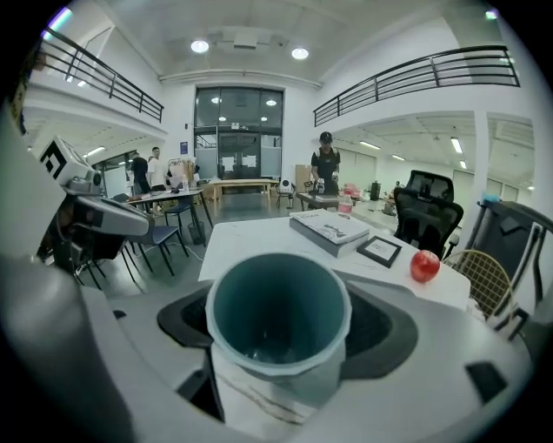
What's the depth of the pale cup at [278, 326] in this frame?
Answer: 0.11 m.
At what distance from the camera does the point at [383, 240] appear?
Answer: 0.40 m.
Find the distance between the point at [344, 176] and the camera.
Answer: 4.96 m.
